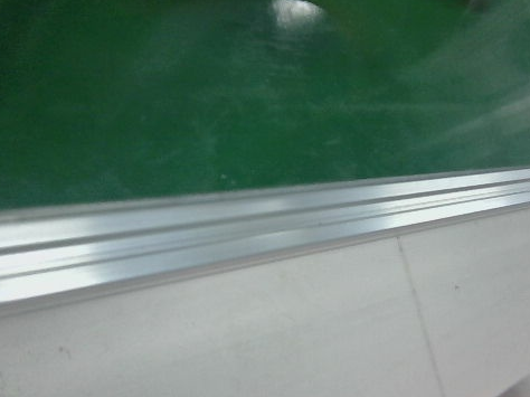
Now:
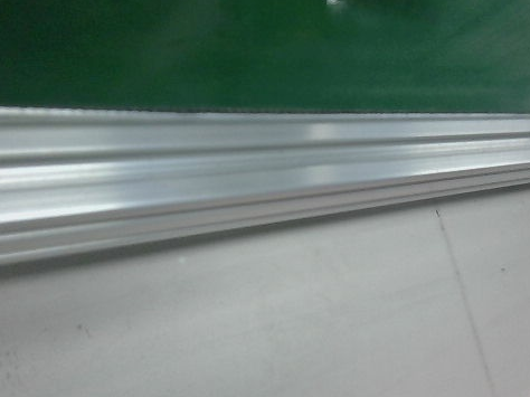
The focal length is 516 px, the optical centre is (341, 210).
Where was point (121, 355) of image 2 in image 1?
[99, 374]
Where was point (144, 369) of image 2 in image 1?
[120, 387]
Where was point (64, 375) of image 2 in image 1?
[46, 394]
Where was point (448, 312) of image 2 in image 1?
[405, 328]
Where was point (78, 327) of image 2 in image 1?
[59, 349]
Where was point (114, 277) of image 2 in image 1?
[93, 303]
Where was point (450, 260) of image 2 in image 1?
[407, 279]
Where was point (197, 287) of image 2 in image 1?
[170, 310]
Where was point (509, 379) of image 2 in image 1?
[460, 389]
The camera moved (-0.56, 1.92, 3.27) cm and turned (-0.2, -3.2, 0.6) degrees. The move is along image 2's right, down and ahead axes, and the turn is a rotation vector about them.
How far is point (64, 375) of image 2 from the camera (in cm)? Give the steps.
Same point in image 1: (46, 394)
Lens distortion: small
Corrected for the turn = (46, 394) rotated by (0.2, 3.2, -0.6) degrees = (85, 389)
Parallax in x = 85 − 64 = 21 px
Pixels from centre = 85 − 341 = -256 px
Depth = (focal length × move right − pixels from centre × move ahead) ÷ parallax = (516 × (-0.56) − (-256) × 3.27) ÷ 21 = (-288.96 − (-837.12)) ÷ 21 = 548.16 ÷ 21 = 26.1 cm
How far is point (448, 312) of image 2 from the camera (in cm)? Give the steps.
Same point in image 1: (405, 328)
Lens distortion: small
Corrected for the turn = (405, 328) rotated by (0.2, 3.2, -0.6) degrees = (436, 326)
Parallax in y = 326 − 312 = 14 px
Pixels from centre = 326 − 210 = 116 px
Depth = (focal length × move down − pixels from centre × move ahead) ÷ parallax = (516 × 1.92 − 116 × 3.27) ÷ 14 = (990.72 − 379.32) ÷ 14 = 611.4 ÷ 14 = 43.7 cm
